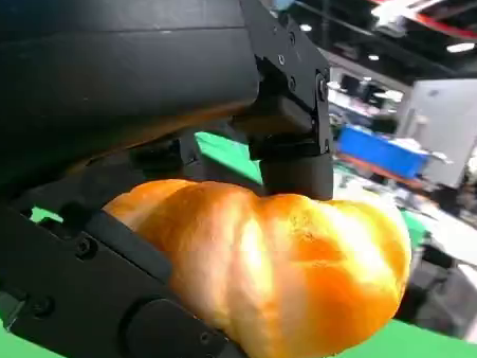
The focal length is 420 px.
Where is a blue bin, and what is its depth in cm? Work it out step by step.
Pixel: (361, 145)
Edge pixels: (339, 136), (421, 169)
Span in pixels = √((421 − 339)² + (169 − 136)²) = 88 px
Real span ≈ 23.3 cm
Distance = focal length × real span ÷ span in pixels = 420 × 23.3 ÷ 88 = 111.2 cm
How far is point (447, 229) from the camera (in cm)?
143.7
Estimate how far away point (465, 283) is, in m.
2.338
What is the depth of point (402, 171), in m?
1.114
